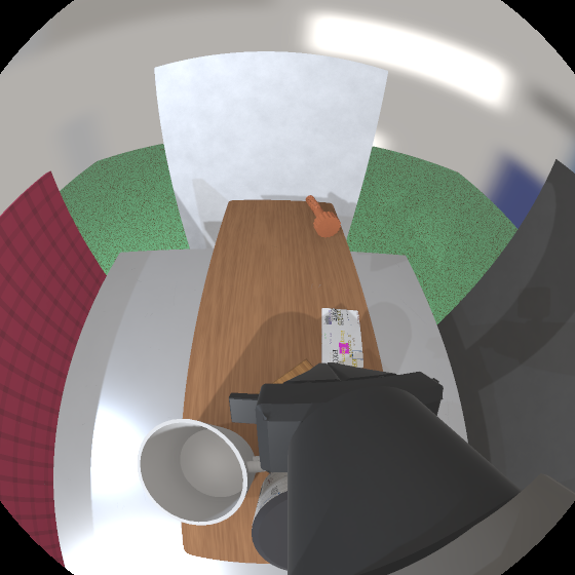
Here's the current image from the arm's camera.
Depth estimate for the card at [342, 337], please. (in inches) 11 inches.
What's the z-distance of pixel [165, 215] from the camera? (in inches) 67 inches.
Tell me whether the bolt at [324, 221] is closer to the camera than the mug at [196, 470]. No.
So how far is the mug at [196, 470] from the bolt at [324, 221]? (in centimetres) 41 centimetres.
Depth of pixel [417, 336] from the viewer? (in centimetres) 29 centimetres.
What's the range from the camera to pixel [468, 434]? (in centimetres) 42 centimetres.
